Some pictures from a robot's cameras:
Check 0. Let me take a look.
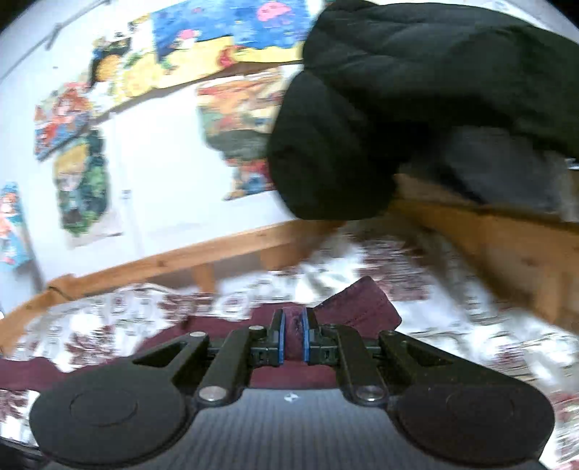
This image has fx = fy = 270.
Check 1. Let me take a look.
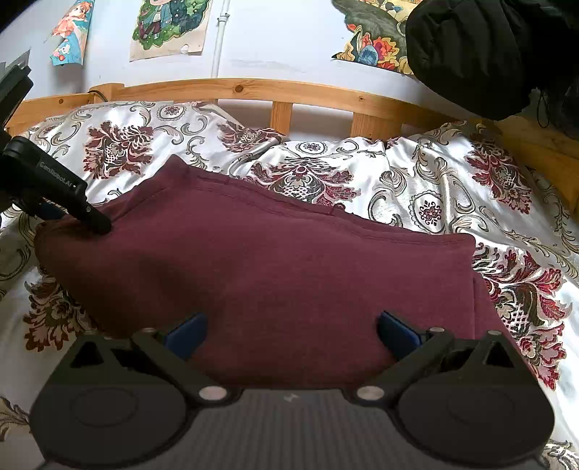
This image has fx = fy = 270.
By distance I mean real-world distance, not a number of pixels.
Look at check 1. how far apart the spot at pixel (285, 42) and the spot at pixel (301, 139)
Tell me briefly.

Around 27.3 cm.

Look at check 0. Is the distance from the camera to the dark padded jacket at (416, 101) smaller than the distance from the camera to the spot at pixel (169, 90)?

Yes

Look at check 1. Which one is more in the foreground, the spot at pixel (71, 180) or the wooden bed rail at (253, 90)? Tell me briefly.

The spot at pixel (71, 180).

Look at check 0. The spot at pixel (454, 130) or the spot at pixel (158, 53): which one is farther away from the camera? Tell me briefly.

The farther one is the spot at pixel (158, 53).

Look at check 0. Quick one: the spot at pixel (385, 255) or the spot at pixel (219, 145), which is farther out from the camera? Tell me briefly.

That would be the spot at pixel (219, 145).

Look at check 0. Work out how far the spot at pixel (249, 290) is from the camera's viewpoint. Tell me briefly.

That's 64.8 cm.

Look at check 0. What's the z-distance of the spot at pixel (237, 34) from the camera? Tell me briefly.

Approximately 59.3 cm.

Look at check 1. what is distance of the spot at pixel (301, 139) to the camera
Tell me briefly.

Around 60.5 cm.

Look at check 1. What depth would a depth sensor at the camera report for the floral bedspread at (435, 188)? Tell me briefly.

Around 35.2 cm.

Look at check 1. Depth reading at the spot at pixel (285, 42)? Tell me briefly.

Maybe 53.1 cm.

